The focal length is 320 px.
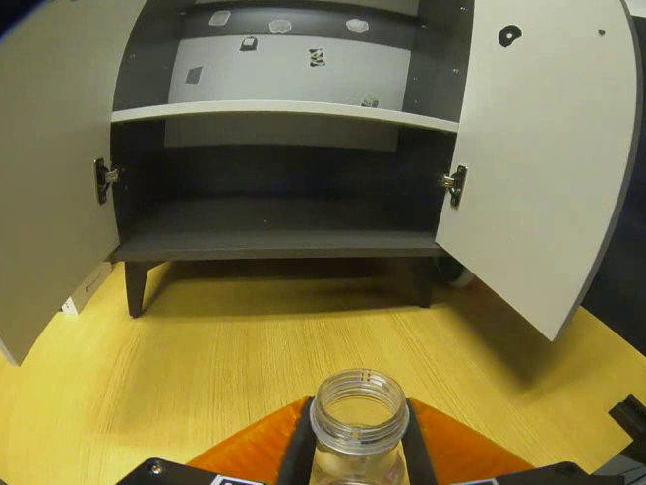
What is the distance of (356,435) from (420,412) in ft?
0.119

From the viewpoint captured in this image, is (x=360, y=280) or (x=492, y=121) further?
(x=360, y=280)

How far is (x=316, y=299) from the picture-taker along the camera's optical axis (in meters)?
0.459

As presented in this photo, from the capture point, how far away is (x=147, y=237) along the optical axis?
1.247 ft

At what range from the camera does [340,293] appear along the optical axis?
18.69 inches

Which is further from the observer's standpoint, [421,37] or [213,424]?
[421,37]

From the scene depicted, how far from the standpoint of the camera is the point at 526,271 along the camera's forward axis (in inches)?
9.40

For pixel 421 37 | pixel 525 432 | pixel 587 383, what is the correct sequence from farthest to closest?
pixel 421 37
pixel 587 383
pixel 525 432

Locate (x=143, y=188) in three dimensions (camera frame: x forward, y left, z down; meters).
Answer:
(0.441, 0.291, -0.103)

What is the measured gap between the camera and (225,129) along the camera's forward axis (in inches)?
21.31

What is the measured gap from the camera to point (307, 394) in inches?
11.59

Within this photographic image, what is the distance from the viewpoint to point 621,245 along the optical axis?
1.931 feet

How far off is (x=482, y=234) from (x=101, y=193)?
424 mm

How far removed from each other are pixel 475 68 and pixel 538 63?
0.373ft

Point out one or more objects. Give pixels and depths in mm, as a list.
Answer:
- wooden worktop (208, 354): 344 mm
- cabinet (287, 108): 316 mm

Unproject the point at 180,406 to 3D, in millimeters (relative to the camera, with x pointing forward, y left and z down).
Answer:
(266, 159, 189)

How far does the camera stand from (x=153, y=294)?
1.492ft

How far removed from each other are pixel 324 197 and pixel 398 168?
0.154m
